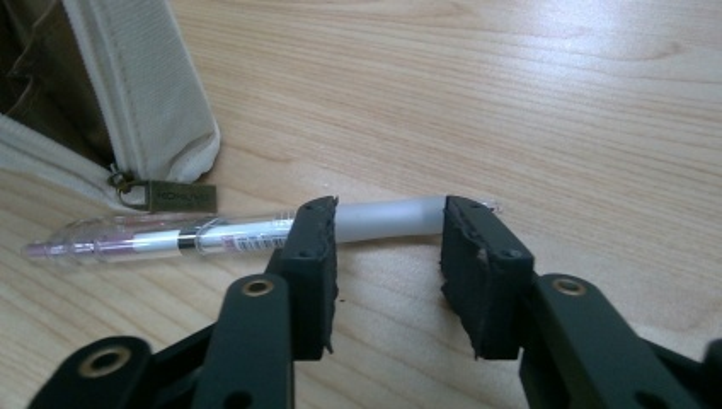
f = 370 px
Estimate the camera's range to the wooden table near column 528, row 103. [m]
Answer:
0.134 meters, roughly.
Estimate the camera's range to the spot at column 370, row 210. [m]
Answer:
0.105 meters, roughly.
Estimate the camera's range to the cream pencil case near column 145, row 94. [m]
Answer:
0.095 meters, roughly.
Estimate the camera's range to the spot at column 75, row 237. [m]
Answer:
0.123 meters, roughly.
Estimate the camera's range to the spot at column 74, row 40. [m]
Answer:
0.079 meters, roughly.
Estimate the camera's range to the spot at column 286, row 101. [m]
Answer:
0.145 meters, roughly.
